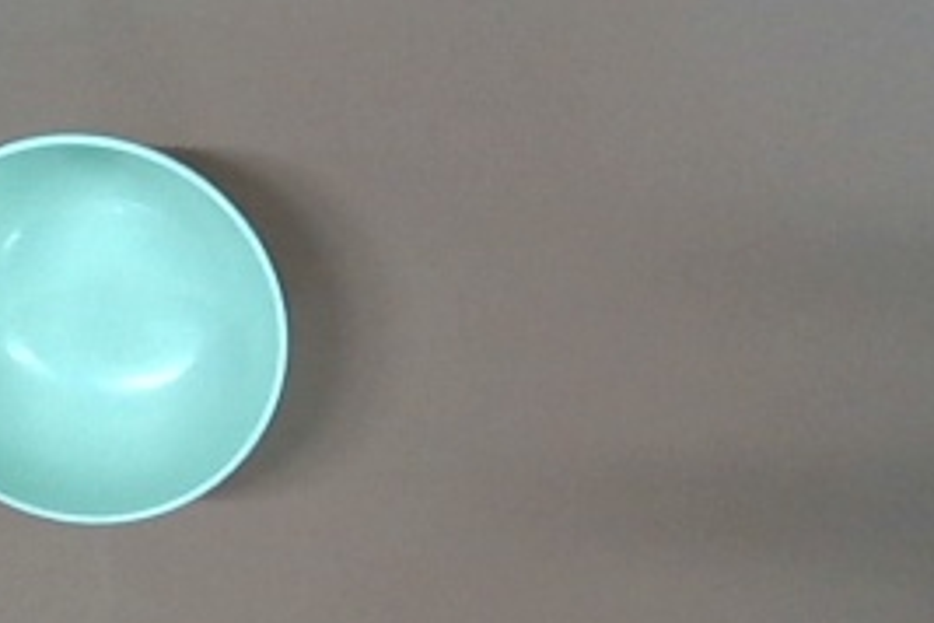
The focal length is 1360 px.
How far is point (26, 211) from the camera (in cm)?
48.1
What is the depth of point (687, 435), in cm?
51.1
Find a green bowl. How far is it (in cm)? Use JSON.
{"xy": [78, 299], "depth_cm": 50.1}
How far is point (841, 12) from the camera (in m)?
0.459
